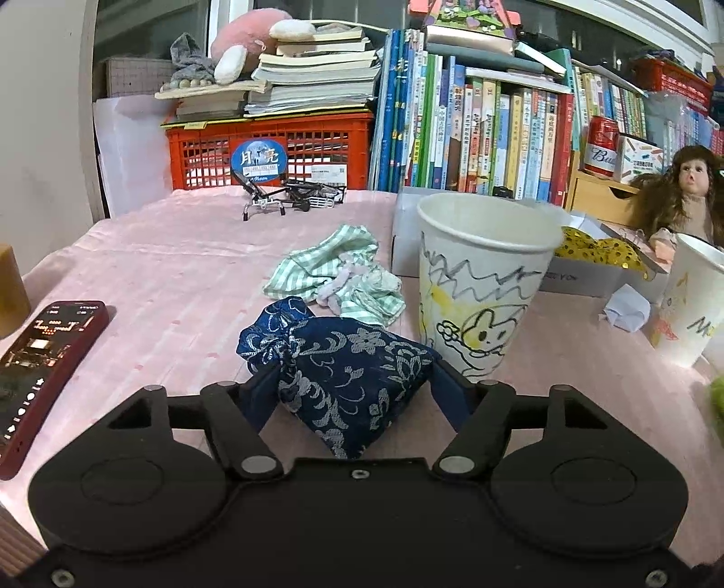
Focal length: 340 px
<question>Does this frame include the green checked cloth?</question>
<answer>yes</answer>
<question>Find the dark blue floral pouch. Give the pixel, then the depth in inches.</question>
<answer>column 344, row 367, 5 inches</answer>
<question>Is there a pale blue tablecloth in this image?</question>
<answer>no</answer>
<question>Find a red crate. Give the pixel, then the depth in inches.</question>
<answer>column 272, row 149, 21 inches</answer>
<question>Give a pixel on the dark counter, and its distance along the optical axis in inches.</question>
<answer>I don't see any dark counter in this image.</answer>
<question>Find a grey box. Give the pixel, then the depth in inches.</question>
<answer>column 584, row 266, 10 inches</answer>
